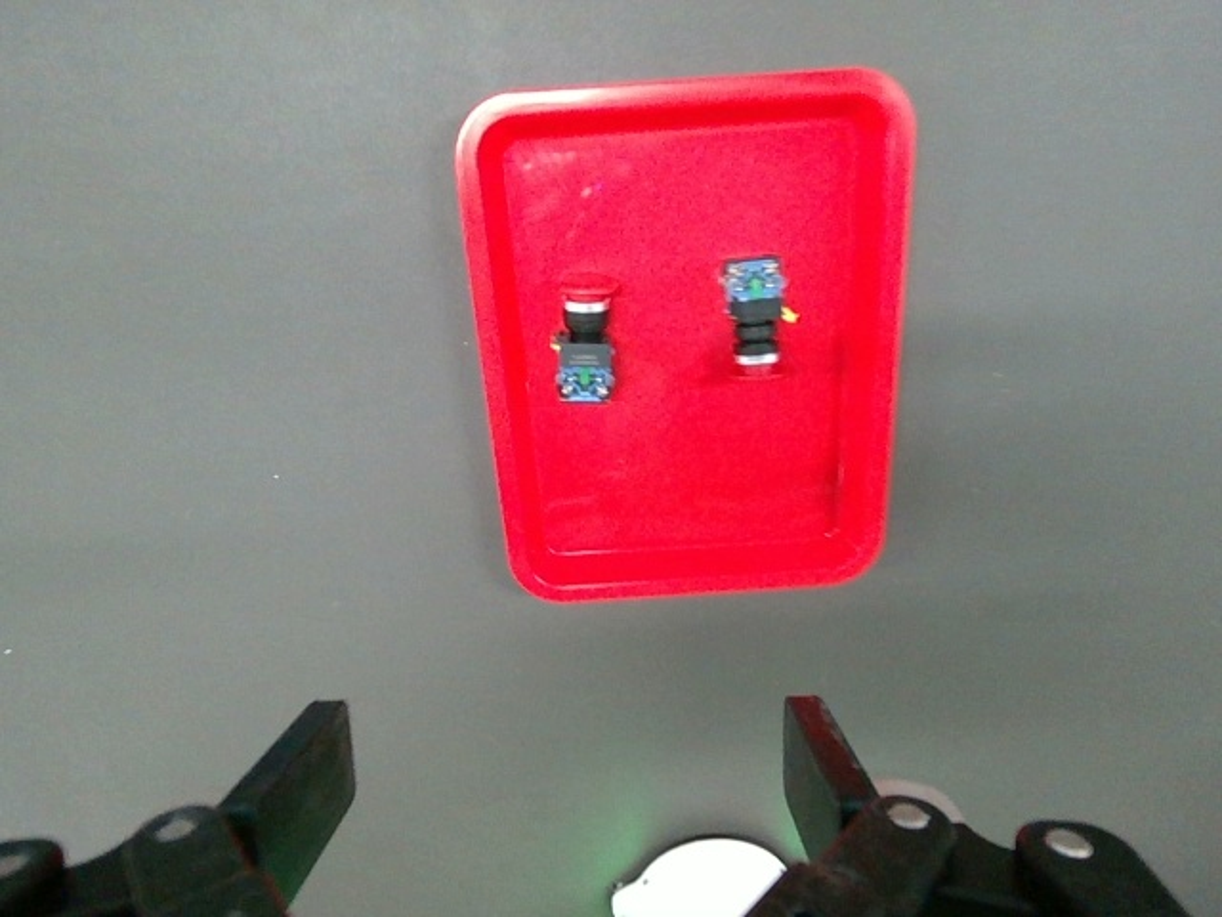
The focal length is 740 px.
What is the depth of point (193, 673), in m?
0.586
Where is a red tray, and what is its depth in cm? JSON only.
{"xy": [715, 478], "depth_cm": 52.9}
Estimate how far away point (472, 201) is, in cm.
43.4
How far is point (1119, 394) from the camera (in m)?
0.510
